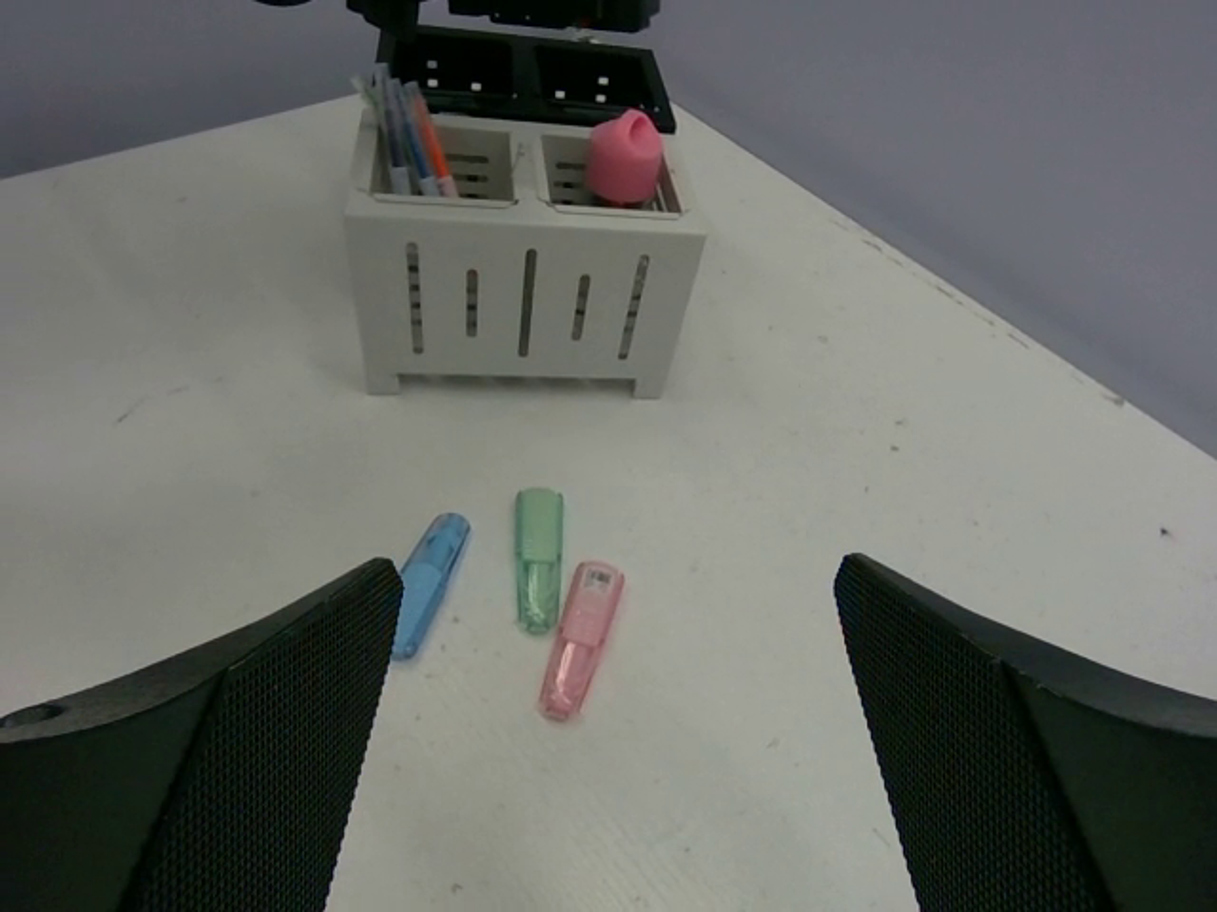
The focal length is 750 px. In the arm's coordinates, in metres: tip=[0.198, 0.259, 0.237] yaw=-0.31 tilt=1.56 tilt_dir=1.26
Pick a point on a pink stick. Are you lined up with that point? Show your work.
Pink stick: pixel (580, 637)
Going straight down, the gripper lands at: (547, 833)
Gap right in the picture ≈ 0.011 m
Gap up in the picture ≈ 0.088 m
Picture right, in the arm's axes = (cos(yaw), sin(yaw)) = (cos(-0.31), sin(-0.31)) = (0.952, -0.305)
Picture up, in the arm's axes = (-sin(yaw), cos(yaw)) = (0.305, 0.952)
Move = gap right × picture right + gap up × picture up = 0.011 × (0.952, -0.305) + 0.088 × (0.305, 0.952) = (0.037, 0.080) m
Target = tip + move = (0.198, 0.259) + (0.037, 0.080) = (0.235, 0.339) m
Length of the move = √(0.037² + 0.080²) = 0.088 m
Lined up (within 0.02 m)? 0.088 ≥ 0.02, so no
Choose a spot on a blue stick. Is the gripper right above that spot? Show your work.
Blue stick: pixel (432, 584)
Going straight down, the gripper lands at: (547, 833)
Gap right in the picture ≈ -0.065 m
Gap up in the picture ≈ 0.111 m
Picture right, in the arm's axes = (cos(yaw), sin(yaw)) = (cos(-0.31), sin(-0.31)) = (0.952, -0.305)
Picture up, in the arm's axes = (-sin(yaw), cos(yaw)) = (0.305, 0.952)
Move = gap right × picture right + gap up × picture up = -0.065 × (0.952, -0.305) + 0.111 × (0.305, 0.952) = (-0.028, 0.125) m
Target = tip + move = (0.198, 0.259) + (-0.028, 0.125) = (0.170, 0.384) m
Length of the move = √((-0.028)² + 0.125²) = 0.128 m
Lined up (within 0.02 m)? 0.128 ≥ 0.02, so no
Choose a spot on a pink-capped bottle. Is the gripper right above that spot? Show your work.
Pink-capped bottle: pixel (626, 156)
Going straight down, the gripper lands at: (547, 833)
Gap right in the picture ≈ 0.015 m
Gap up in the picture ≈ 0.305 m
Picture right, in the arm's axes = (cos(yaw), sin(yaw)) = (cos(-0.31), sin(-0.31)) = (0.952, -0.305)
Picture up, in the arm's axes = (-sin(yaw), cos(yaw)) = (0.305, 0.952)
Move = gap right × picture right + gap up × picture up = 0.015 × (0.952, -0.305) + 0.305 × (0.305, 0.952) = (0.107, 0.286) m
Target = tip + move = (0.198, 0.259) + (0.107, 0.286) = (0.305, 0.545) m
Length of the move = √(0.107² + 0.286²) = 0.305 m
Lined up (within 0.02 m)? 0.305 ≥ 0.02, so no
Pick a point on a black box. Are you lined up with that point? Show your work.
Black box: pixel (523, 65)
Going straight down, the gripper lands at: (547, 833)
Gap right in the picture ≈ -0.051 m
Gap up in the picture ≈ 0.431 m
Picture right, in the arm's axes = (cos(yaw), sin(yaw)) = (cos(-0.31), sin(-0.31)) = (0.952, -0.305)
Picture up, in the arm's axes = (-sin(yaw), cos(yaw)) = (0.305, 0.952)
Move = gap right × picture right + gap up × picture up = -0.051 × (0.952, -0.305) + 0.431 × (0.305, 0.952) = (0.083, 0.426) m
Target = tip + move = (0.198, 0.259) + (0.083, 0.426) = (0.281, 0.685) m
Length of the move = √(0.083² + 0.426²) = 0.434 m
Lined up (within 0.02 m)? 0.434 ≥ 0.02, so no
